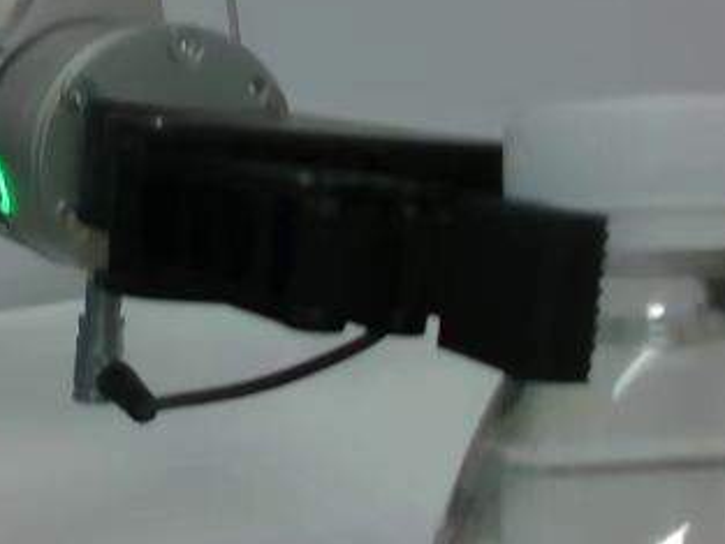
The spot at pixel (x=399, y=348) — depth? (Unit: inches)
Maybe 25.6 in.
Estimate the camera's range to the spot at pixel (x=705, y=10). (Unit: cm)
Somewhere near 75.7 cm.
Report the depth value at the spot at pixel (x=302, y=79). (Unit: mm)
Its depth is about 737 mm.
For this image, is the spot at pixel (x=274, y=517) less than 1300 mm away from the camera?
Yes
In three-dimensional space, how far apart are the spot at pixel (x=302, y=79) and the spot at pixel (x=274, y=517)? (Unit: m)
Just about 0.284 m.
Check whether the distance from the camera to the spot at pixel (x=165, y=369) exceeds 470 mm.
Yes
